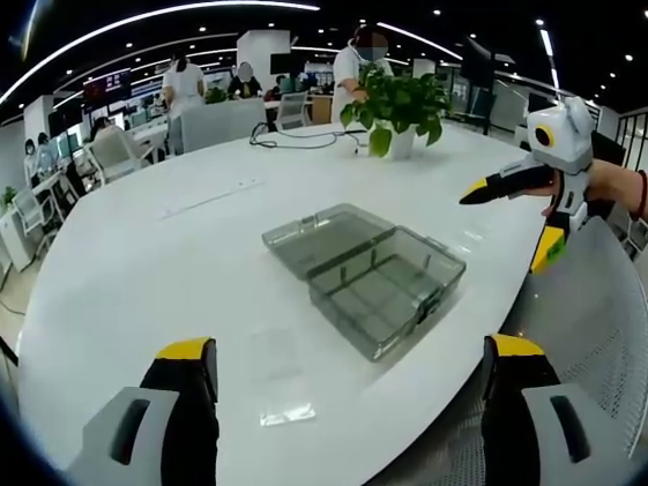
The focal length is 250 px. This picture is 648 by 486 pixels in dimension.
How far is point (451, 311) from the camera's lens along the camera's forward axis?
260mm

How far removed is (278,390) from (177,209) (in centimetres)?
46.3

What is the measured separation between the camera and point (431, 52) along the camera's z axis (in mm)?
3992

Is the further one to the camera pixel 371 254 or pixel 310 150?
pixel 310 150

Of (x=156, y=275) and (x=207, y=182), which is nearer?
(x=156, y=275)

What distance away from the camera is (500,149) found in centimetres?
107.3

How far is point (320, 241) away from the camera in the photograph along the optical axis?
1.112 feet

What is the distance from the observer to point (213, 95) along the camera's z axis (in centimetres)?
253.6

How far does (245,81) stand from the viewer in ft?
10.677

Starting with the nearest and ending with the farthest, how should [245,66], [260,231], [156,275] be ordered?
[156,275] < [260,231] < [245,66]

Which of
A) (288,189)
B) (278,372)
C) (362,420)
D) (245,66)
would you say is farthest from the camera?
(245,66)

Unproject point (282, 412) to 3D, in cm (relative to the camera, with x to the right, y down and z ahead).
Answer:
(-4.1, 15.2, 17.8)

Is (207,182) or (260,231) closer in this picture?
(260,231)

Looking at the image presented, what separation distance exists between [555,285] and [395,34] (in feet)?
20.277

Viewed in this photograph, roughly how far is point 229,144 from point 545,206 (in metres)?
1.218

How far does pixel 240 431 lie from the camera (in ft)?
0.524

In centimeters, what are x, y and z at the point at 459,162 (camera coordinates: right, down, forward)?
(48.6, -29.3, 75.2)

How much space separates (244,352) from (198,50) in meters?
6.887

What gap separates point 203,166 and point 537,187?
87.2 cm

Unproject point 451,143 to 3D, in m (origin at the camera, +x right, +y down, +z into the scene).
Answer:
(0.617, -0.490, 1.010)

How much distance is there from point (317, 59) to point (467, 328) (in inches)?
257.06

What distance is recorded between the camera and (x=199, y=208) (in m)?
0.484

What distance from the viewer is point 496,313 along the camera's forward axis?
246mm
